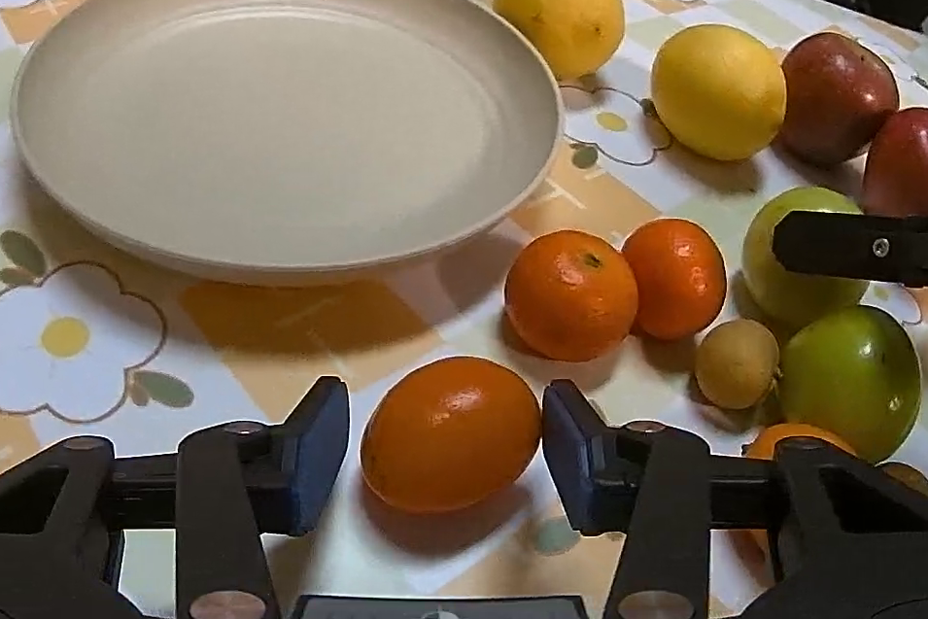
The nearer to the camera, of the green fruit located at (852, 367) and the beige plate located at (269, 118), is the green fruit.
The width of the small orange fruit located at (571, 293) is 37 millimeters.
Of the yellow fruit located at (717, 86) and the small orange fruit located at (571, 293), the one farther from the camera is the yellow fruit.
